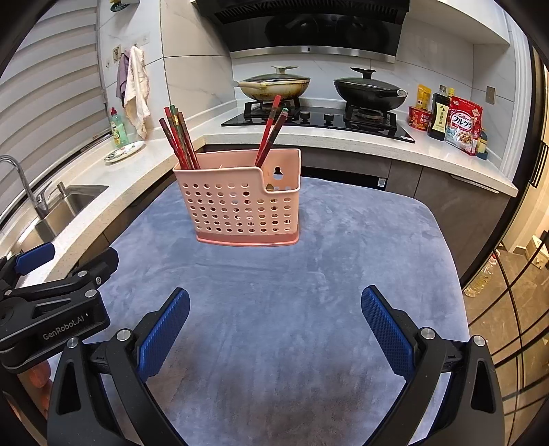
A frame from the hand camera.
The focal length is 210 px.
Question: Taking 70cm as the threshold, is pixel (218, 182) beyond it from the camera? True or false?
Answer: False

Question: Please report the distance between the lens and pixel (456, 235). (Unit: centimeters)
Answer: 67.8cm

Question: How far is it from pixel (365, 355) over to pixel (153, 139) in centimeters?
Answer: 102.9cm

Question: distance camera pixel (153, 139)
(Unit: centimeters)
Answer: 77.2cm

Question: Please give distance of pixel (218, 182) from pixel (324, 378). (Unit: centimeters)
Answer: 28.6cm

